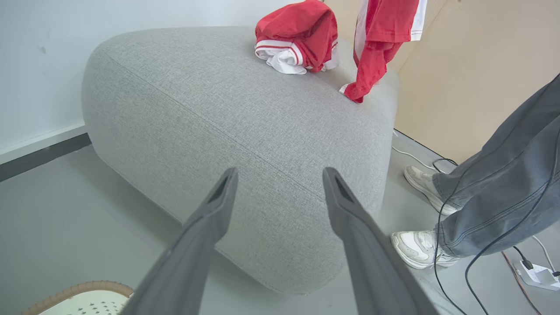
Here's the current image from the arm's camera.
> the depth at the sofa at column 218, row 110 in meters? Round it.
0.30
> How far does the crumpled red garment at column 298, row 39 lie from the point of view of this shot in meters? Round it.
0.38
> How far off is pixel column 470, row 141 from whoever took this picture in meters? Round it.
1.27
> Please report the distance between the lens and pixel column 138, row 152. In meters, please. Round it.
0.34
> I'd like to know which is nearer the camera: pixel column 337, row 215 or pixel column 499, row 72.
pixel column 337, row 215
